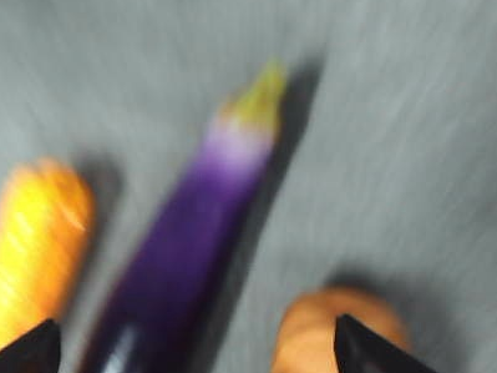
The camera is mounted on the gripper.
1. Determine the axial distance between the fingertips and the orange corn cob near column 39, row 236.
About 15.4 centimeters.
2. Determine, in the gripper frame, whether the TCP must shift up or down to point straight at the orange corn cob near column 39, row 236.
Down.
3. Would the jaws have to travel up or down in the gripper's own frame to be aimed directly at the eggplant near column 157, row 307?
Down.
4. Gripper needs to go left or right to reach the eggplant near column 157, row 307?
Left.
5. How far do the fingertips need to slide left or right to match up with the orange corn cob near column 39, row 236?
Left by 8.0 centimeters.
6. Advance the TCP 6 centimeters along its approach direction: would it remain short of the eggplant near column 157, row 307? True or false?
True.
